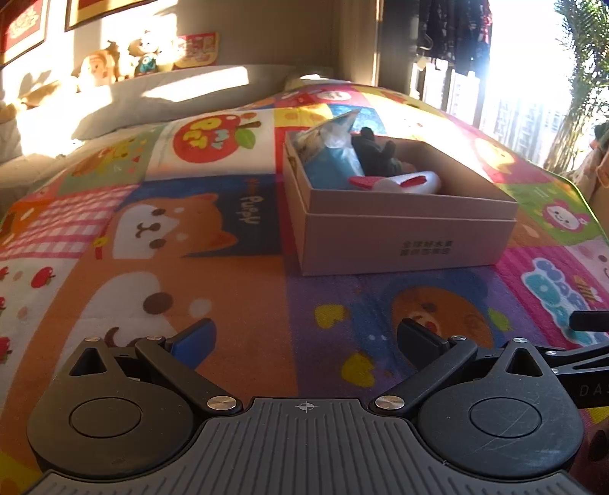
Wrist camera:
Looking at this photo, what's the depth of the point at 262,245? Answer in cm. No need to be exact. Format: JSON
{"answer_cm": 24}
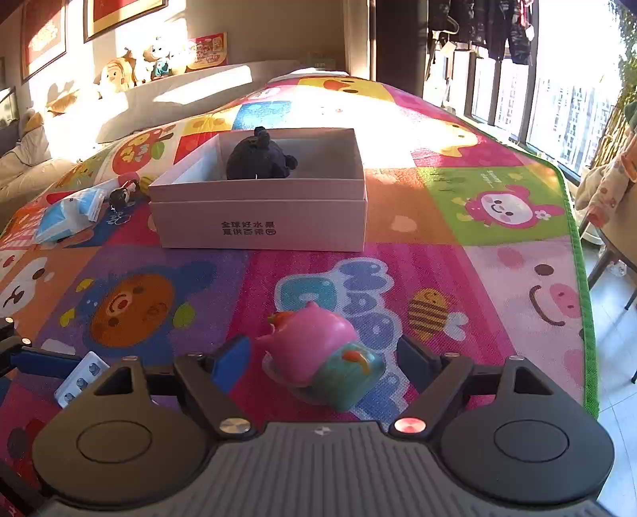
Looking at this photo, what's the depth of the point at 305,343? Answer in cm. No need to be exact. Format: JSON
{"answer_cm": 13}
